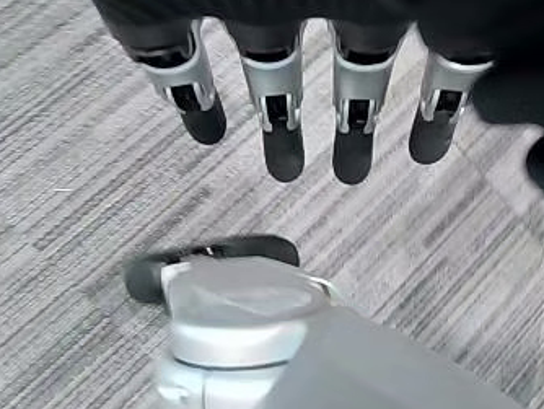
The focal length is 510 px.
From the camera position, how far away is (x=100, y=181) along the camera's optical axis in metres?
0.514

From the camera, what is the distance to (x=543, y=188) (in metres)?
0.082

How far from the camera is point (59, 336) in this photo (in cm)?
48.0

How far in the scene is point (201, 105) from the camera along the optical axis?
0.475 ft

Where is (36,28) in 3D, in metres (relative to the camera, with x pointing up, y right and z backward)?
(0.165, -0.222, -0.529)

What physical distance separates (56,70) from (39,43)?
0.029 m

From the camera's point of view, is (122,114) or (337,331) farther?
(122,114)

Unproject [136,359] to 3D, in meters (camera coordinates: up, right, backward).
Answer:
(-0.149, -0.131, -0.487)

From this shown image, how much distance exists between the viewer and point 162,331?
1.626 feet

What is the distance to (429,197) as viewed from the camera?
56.6cm

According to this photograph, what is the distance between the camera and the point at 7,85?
516mm

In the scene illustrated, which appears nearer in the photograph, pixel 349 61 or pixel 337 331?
pixel 349 61

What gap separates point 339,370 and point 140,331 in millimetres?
366

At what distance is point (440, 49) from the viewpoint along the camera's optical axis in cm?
7.5

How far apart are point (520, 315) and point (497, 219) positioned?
0.379 ft

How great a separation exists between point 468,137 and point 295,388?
504 millimetres

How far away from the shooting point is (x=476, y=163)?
1.911ft

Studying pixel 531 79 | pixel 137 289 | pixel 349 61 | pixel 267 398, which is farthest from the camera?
pixel 137 289

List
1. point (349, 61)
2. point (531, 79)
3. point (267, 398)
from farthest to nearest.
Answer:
1. point (267, 398)
2. point (349, 61)
3. point (531, 79)

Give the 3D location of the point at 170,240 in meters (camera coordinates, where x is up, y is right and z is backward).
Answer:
(-0.037, -0.102, -0.516)

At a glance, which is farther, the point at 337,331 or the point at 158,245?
the point at 158,245

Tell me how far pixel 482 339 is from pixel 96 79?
0.490 meters

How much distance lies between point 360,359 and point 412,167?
1.416 ft
